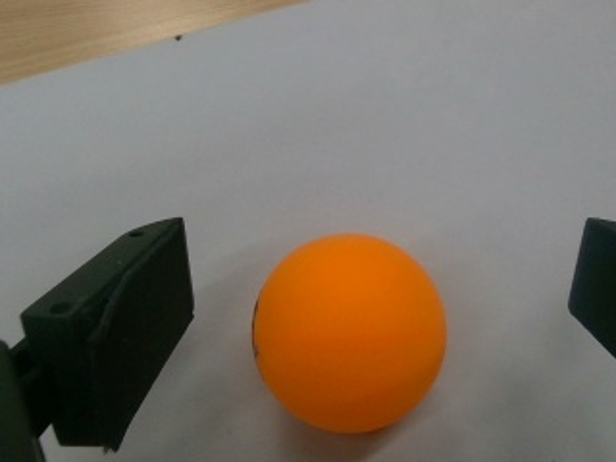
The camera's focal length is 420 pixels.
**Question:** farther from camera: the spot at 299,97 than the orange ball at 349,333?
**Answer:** Yes

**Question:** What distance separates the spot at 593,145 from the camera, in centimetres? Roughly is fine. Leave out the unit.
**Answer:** 15

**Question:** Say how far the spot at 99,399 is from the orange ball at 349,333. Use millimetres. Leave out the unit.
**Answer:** 41

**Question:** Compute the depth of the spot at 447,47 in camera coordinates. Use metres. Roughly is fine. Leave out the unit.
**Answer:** 0.17

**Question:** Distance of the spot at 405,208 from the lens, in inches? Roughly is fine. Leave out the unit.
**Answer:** 5

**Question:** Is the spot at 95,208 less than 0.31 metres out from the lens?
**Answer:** Yes

